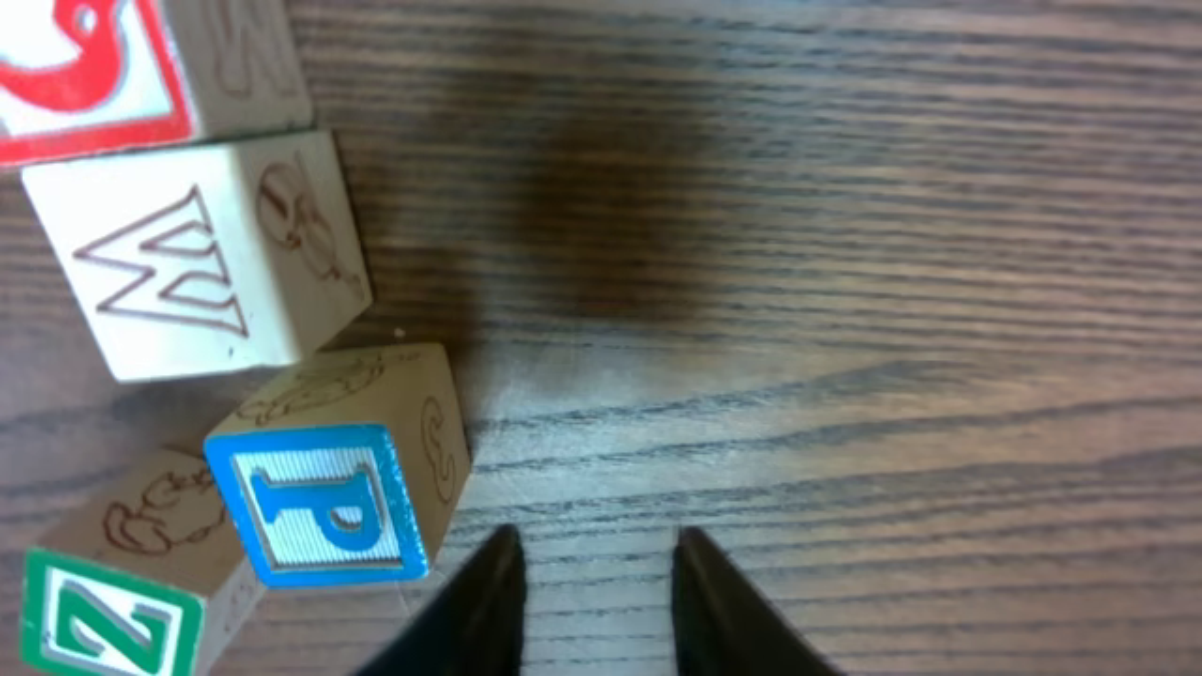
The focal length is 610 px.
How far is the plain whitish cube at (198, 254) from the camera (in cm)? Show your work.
Real span ≈ 3.1 cm
Endpoints: (186, 149), (213, 372)
Apparent span = √((213 - 186)² + (372 - 149)²) = 225 px
Depth = focal length × real span / apparent span = 610 × 3.1 / 225 = 8.4 cm
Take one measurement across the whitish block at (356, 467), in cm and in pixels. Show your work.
Real span ≈ 4.2 cm
Endpoints: (218, 483), (468, 455)
Apparent span = √((468 - 218)² + (483 - 455)²) = 252 px
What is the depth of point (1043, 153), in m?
0.099
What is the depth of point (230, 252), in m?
0.079
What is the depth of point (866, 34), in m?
0.094
